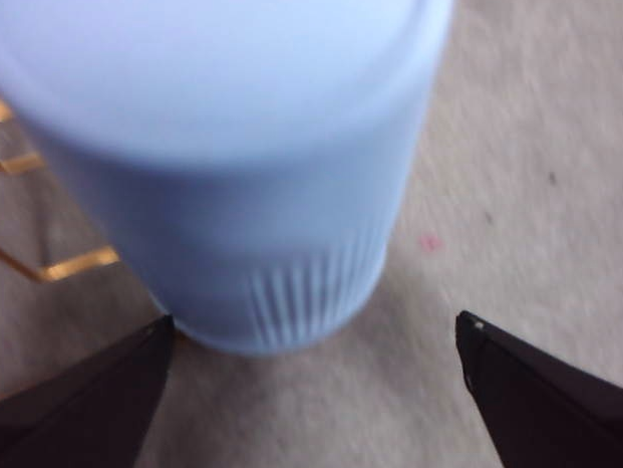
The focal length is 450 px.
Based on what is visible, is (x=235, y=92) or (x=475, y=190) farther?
(x=475, y=190)

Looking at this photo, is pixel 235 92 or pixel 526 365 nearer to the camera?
pixel 235 92

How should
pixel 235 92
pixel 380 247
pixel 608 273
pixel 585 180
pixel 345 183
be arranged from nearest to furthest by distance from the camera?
pixel 235 92 → pixel 345 183 → pixel 380 247 → pixel 608 273 → pixel 585 180

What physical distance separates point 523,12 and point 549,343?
0.229 meters

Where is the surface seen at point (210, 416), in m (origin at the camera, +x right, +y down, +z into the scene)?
(-0.038, 0.068, 0.170)

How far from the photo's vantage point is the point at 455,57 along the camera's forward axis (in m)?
0.280

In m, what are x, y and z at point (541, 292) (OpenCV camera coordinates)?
(0.110, 0.028, 0.219)

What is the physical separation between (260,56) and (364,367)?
148 mm

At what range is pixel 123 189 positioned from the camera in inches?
2.96

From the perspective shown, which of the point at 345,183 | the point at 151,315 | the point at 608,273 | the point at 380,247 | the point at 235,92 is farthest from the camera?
the point at 608,273

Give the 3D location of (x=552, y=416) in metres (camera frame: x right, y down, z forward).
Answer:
(0.047, 0.036, 0.089)

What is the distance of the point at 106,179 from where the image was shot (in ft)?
0.246

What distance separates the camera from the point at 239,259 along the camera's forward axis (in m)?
0.092

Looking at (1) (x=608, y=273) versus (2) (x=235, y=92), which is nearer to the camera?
(2) (x=235, y=92)

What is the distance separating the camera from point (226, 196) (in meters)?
0.073

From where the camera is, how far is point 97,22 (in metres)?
0.066

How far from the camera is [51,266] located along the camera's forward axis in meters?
0.184

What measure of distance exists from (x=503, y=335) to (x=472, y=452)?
92 mm

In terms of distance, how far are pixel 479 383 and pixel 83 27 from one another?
0.114m

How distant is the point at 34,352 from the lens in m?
0.167

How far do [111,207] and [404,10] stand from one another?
78 mm

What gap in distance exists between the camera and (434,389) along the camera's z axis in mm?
189

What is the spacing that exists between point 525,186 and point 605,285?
0.063 meters
